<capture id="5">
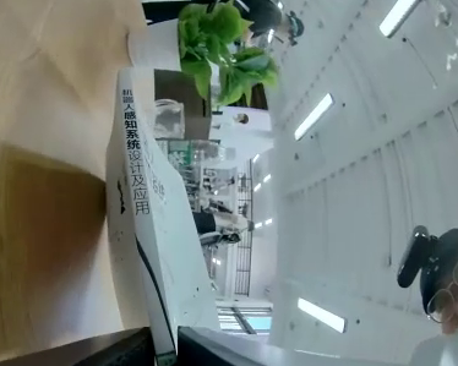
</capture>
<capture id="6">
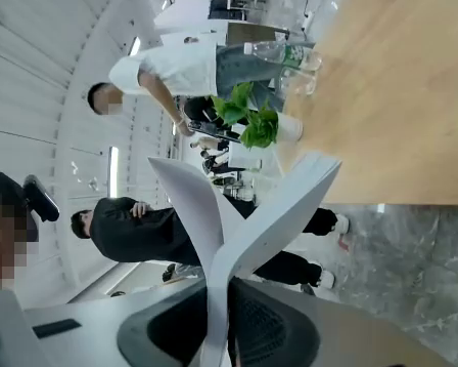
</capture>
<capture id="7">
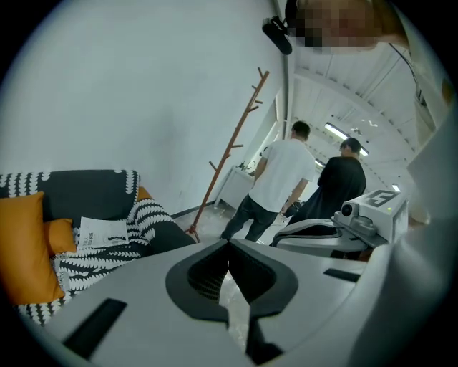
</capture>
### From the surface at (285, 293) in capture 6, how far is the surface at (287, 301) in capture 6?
0.7 centimeters

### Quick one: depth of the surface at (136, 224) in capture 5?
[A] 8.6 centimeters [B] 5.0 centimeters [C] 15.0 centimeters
[A] 8.6 centimeters

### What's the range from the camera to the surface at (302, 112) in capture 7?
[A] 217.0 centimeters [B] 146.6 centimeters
[A] 217.0 centimeters

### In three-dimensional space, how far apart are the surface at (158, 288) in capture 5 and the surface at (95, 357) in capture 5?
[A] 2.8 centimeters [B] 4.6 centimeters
[B] 4.6 centimeters

